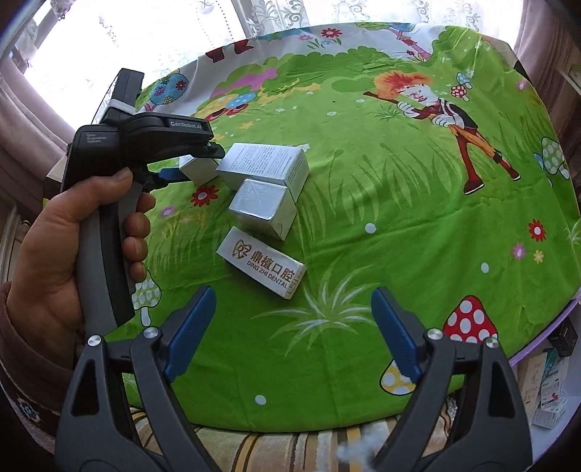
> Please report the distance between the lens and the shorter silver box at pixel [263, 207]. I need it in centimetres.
17.4 cm.
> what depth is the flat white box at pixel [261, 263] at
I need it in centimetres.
18.0 cm.
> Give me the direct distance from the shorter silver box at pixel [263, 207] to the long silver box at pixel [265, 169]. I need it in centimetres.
4.2 cm.
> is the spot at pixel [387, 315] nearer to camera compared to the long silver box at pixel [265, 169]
Yes.
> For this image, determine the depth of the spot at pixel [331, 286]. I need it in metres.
0.175 m.
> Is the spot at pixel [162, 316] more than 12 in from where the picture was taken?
No.
